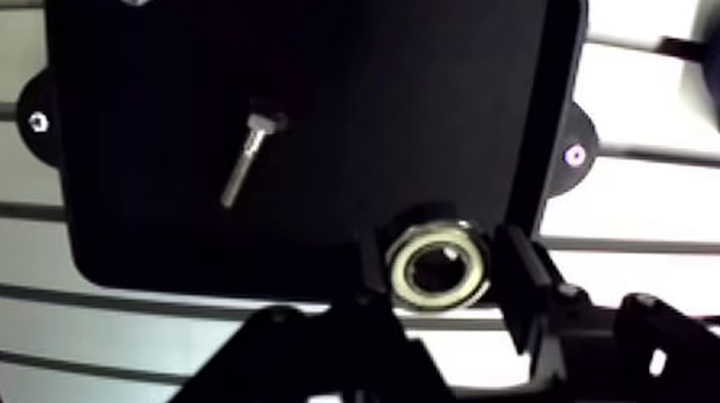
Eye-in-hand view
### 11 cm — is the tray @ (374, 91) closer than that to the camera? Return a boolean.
False

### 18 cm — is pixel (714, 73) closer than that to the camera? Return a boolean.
False

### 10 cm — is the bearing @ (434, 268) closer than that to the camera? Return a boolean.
False

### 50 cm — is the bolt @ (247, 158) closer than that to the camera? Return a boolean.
True

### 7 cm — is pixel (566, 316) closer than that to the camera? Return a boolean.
False

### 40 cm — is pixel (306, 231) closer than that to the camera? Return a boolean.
True

